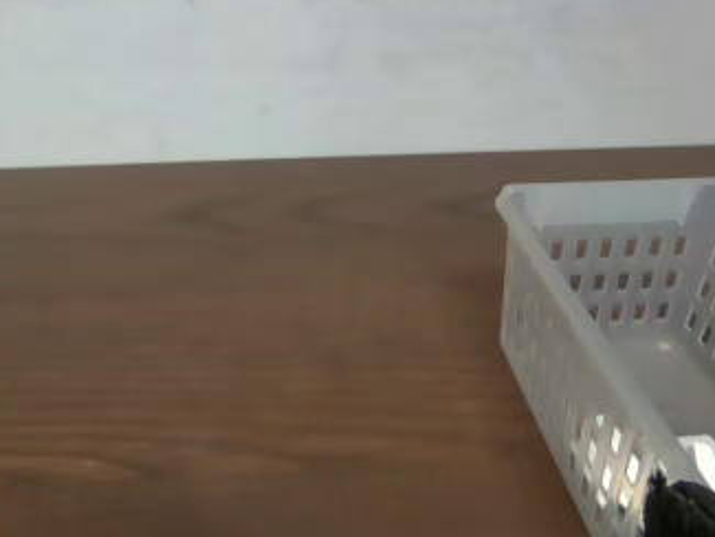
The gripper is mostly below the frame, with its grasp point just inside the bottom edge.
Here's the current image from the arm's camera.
How far do the fingertips need to slide left or right to match up with the white basket at (x=698, y=324)?
A) 21.3 centimetres to the left
B) 21.3 centimetres to the right
B) 21.3 centimetres to the right
If the end effector travels 11 centimetres straight along where it's pointed, does it stop short of the white basket at (x=698, y=324)?
A) No
B) Yes
B) Yes
